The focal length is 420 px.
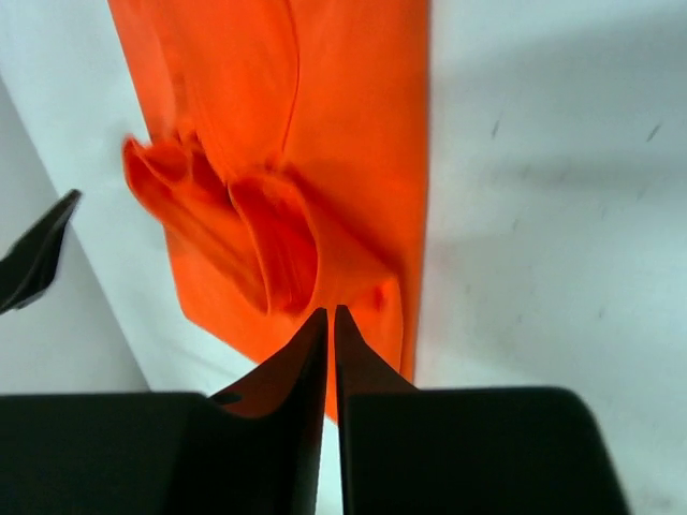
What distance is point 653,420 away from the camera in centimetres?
17.3

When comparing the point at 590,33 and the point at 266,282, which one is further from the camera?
the point at 266,282

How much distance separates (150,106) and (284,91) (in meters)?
0.16

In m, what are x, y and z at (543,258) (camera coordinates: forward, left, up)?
(0.177, -0.083, 0.001)

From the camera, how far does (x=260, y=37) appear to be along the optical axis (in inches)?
8.40

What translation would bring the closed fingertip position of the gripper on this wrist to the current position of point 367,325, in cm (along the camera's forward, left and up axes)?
(8.9, -1.8, -1.7)

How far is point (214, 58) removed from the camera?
0.24 metres

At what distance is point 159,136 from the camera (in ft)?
1.08

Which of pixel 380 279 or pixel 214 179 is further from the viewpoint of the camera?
pixel 214 179

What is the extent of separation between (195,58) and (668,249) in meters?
0.25

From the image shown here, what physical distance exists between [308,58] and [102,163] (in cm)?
36.5

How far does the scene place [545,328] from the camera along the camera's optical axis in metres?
0.19

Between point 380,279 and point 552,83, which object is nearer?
point 552,83

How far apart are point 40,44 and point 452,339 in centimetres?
51.7

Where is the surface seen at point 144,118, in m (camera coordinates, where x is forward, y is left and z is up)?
(0.339, 0.162, 0.115)

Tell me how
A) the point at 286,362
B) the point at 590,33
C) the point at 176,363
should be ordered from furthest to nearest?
the point at 176,363 > the point at 590,33 > the point at 286,362

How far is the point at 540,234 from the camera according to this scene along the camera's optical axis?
0.569ft

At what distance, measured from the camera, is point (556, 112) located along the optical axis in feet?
0.50

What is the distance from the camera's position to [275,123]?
0.745 feet

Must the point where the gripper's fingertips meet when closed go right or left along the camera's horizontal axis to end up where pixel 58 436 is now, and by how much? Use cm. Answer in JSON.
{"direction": "left", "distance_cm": 1.7}

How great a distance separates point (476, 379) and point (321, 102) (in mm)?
166

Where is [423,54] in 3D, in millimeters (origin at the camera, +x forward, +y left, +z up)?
(172, -32, 85)

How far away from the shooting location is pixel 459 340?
0.740 ft

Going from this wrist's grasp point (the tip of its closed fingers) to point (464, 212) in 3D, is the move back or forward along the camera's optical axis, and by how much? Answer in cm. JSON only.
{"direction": "forward", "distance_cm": 4.4}

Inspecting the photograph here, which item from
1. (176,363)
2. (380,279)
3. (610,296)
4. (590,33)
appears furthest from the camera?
(176,363)

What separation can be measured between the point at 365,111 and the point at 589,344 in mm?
143

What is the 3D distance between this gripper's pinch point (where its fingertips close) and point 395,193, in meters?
0.08
